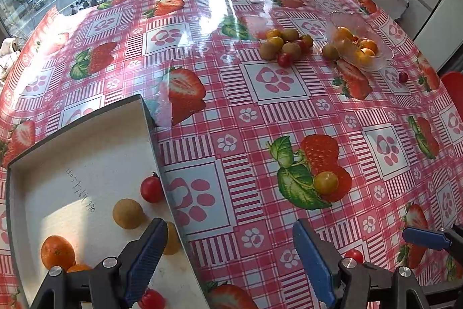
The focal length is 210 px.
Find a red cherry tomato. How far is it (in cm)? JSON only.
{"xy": [151, 190], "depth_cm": 16.3}
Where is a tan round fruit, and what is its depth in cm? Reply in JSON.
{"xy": [128, 213], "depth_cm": 15.1}
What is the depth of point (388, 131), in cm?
22.4
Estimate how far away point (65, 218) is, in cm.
16.1
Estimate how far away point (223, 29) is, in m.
0.27
